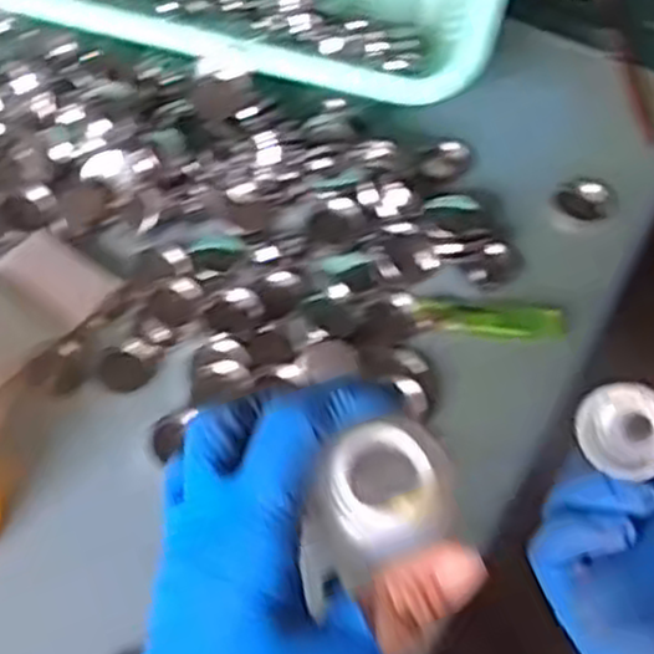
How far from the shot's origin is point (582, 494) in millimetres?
358

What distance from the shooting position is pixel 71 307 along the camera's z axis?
21.18 inches

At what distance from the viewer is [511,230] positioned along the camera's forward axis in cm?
63.0

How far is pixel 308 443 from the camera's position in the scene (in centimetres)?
28.9

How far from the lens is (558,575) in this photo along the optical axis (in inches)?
14.41

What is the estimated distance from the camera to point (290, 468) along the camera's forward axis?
11.26 inches

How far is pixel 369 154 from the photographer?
62.1 centimetres

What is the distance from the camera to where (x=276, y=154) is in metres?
0.62

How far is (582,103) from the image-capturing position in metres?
0.70

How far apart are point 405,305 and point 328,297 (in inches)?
1.82

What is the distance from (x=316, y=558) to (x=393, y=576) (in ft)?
0.08

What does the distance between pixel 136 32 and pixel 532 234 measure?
0.962 feet

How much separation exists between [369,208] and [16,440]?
0.833ft

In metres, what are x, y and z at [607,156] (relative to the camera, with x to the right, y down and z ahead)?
(0.185, -0.117, 0.674)

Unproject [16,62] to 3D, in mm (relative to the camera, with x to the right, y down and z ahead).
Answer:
(-215, -183, 634)

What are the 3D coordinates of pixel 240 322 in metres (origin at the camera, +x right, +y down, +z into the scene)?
(-0.051, -0.003, 0.560)

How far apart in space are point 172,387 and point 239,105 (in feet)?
0.70
